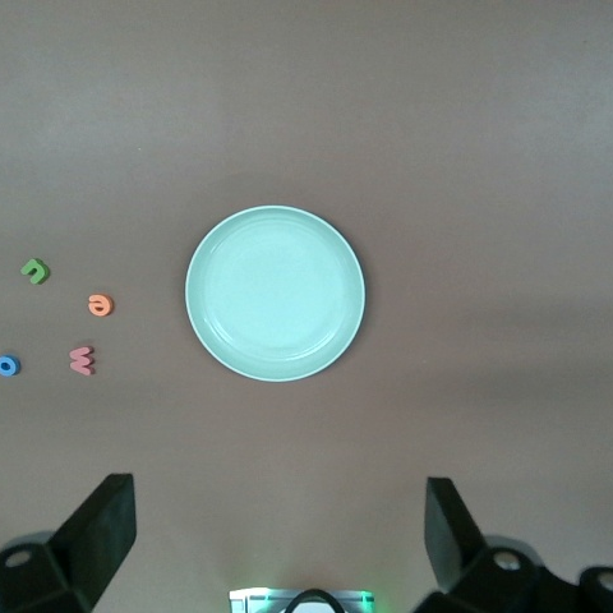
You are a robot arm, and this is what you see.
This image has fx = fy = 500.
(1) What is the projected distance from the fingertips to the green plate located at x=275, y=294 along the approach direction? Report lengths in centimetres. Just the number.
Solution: 40.6
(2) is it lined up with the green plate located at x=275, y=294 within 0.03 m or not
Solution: no
